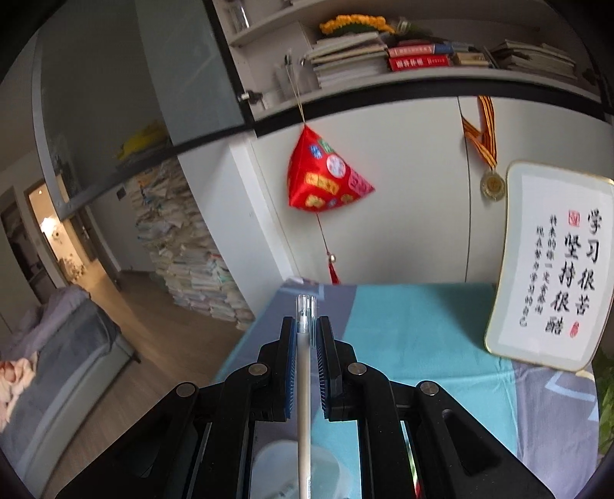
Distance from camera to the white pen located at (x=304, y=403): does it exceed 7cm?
Yes
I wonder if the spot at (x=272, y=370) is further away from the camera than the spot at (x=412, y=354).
No
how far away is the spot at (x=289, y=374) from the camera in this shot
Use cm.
8.0cm
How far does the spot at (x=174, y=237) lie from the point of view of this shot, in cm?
106.6cm
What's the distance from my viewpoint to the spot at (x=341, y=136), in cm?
46.8cm
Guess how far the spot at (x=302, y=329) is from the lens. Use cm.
11.9cm
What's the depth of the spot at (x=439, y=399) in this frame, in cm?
5.7cm
